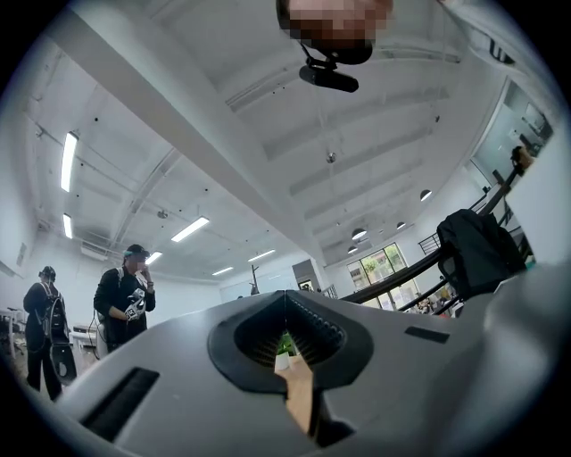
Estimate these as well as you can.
How far off is the spot at (343, 220) from whoever took this picture?
5.22 m
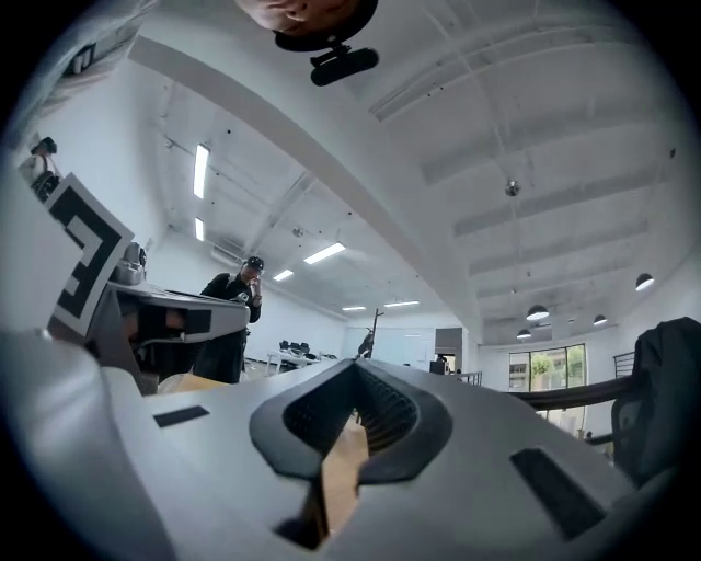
How far off is the spot at (416, 145) from whoever took this picture?
1.74 m
